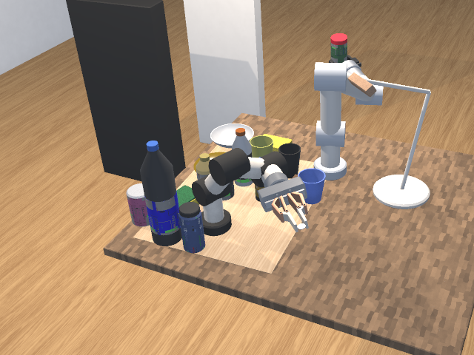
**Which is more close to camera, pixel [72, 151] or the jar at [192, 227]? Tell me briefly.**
The jar at [192, 227] is closer to the camera.

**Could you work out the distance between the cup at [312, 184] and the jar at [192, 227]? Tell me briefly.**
Straight line: 39 cm.

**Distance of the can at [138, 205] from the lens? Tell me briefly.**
Estimated at 175 cm.

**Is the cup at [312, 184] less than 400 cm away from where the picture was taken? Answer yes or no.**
yes

